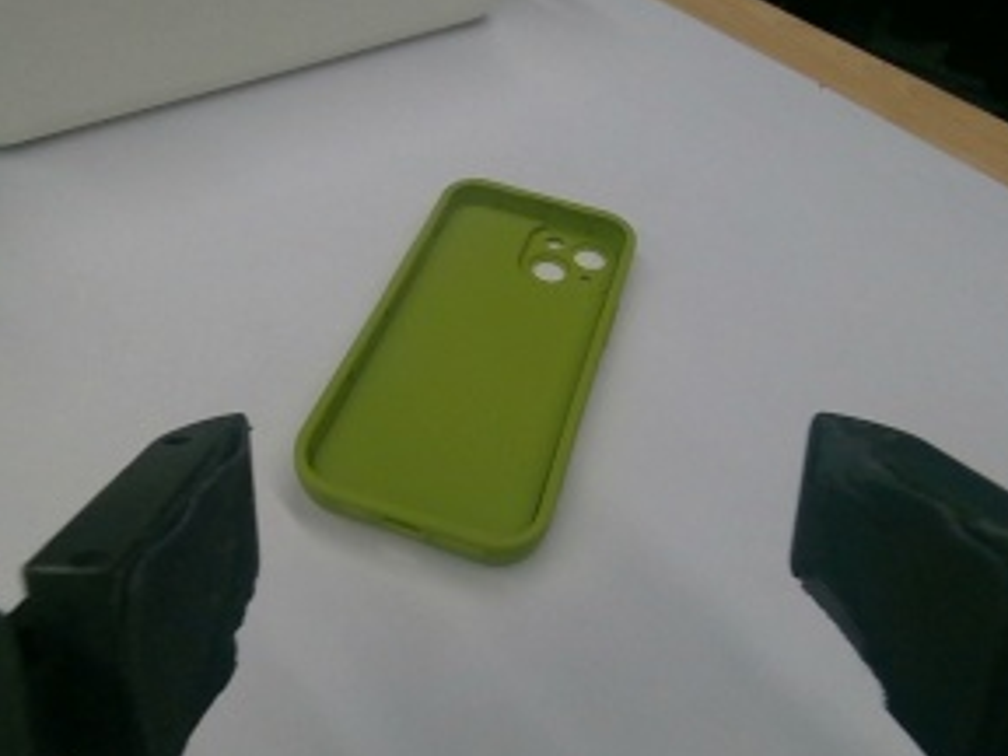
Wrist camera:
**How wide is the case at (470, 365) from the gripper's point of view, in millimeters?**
77

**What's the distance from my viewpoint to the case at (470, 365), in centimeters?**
25.1

